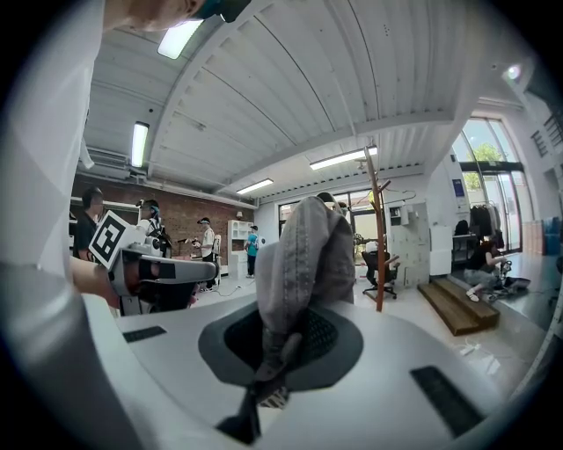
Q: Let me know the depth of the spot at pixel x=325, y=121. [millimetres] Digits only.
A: 1642
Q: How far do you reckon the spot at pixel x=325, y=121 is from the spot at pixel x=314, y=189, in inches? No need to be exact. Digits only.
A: 94
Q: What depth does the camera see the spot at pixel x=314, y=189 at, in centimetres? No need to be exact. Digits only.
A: 397
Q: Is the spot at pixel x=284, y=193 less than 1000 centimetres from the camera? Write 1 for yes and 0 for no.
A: 1
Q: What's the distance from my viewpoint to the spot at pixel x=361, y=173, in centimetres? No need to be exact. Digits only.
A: 319
